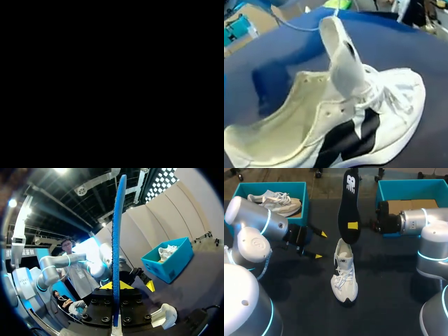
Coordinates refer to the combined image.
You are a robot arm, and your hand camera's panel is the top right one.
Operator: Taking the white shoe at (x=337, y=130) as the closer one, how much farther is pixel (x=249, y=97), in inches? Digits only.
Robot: 10.0
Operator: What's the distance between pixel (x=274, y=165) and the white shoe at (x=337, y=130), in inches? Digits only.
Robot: 2.8
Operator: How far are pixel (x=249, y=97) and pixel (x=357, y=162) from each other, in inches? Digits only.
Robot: 13.7
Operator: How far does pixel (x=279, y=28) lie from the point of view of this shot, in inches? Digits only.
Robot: 35.0
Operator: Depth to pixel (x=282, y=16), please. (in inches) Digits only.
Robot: 84.9
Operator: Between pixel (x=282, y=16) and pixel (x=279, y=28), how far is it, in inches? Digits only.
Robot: 57.6
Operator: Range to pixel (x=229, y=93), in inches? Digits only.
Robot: 18.6
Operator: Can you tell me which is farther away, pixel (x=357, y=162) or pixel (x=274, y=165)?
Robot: pixel (x=357, y=162)
